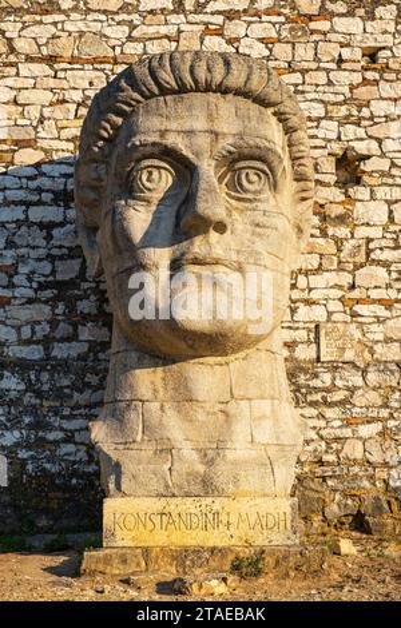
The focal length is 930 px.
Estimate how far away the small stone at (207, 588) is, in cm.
507.0
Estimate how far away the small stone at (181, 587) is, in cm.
507.8
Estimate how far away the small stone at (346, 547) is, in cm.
657.4
